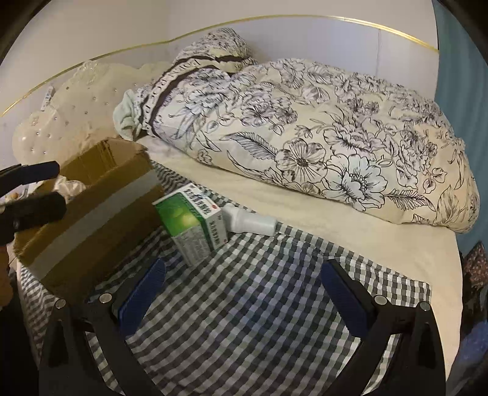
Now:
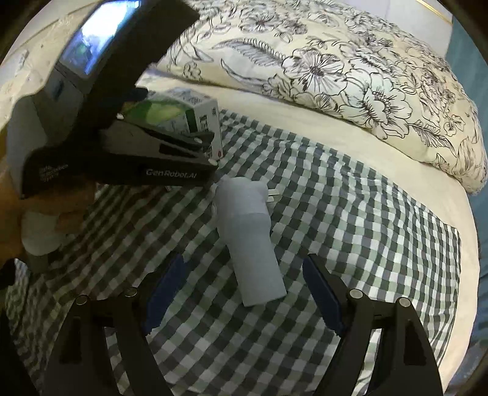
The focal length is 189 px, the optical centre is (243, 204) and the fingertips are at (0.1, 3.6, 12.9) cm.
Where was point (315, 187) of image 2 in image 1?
[290, 267]
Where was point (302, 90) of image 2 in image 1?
[291, 180]
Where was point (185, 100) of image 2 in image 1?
[199, 207]
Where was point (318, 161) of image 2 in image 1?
[295, 247]
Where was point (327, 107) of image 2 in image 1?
[312, 192]
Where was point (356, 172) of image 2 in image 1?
[326, 252]
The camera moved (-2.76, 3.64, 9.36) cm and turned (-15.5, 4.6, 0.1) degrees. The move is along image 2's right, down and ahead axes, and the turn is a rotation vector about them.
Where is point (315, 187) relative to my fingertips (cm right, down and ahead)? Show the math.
Match in image 1: (290, 267)
Lens distortion: small
With the camera's turn undone = (290, 267) rotated by (15.5, -4.6, -0.1) degrees = (272, 213)
Disparity in x = 272 - 315 = -43 px
Pixels from centre = 272 - 243 = 29 px
Depth = (focal length × move right - pixels from centre × move ahead) / disparity = (189 × (-2.76) - 29 × 9.36) / (-43) = (-521.64 - 271.44) / (-43) = -793.08 / (-43) = 18.4 cm
Right of the camera ≈ 7.4 cm
Down from the camera ≈ -1.8 cm
From the fingertips = (right, down, depth) - fingertips = (7.4, -1.8, 18.4) - (0.1, 3.6, 12.9) = (7.3, -5.4, 5.5) cm
Between the fingers? no
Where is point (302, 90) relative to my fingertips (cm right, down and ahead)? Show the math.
Match in image 1: (291, 180)
Lens distortion: too large to triangulate
Estimated depth ≈ 24.5 cm
Right of the camera ≈ 9.2 cm
Down from the camera ≈ -17.9 cm
From the fingertips = (right, down, depth) - fingertips = (9.2, -17.9, 24.5) - (0.1, 3.6, 12.9) = (9.1, -21.5, 11.6) cm
Between the fingers? no
